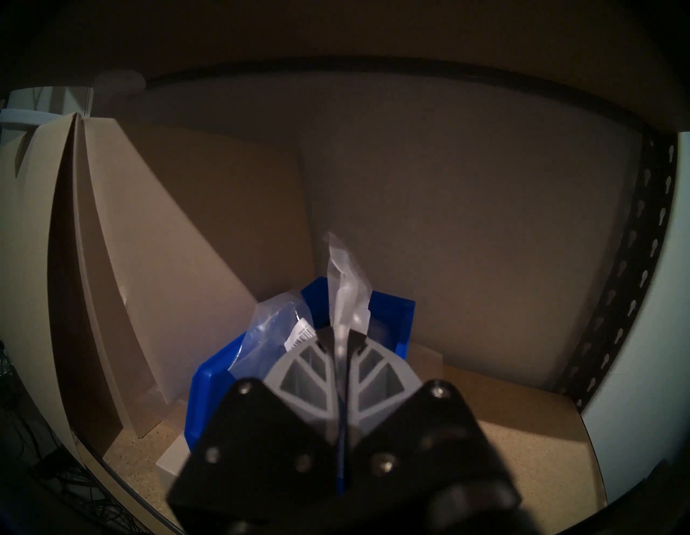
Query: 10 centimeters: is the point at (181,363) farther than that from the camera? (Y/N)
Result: Y
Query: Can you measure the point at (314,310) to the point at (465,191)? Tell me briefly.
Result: Straight line: 22.5 centimeters.
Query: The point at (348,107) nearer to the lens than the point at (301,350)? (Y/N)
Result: N
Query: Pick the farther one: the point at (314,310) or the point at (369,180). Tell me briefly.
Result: The point at (369,180) is deeper.
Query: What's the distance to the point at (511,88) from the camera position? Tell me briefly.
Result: About 24.9 centimeters.
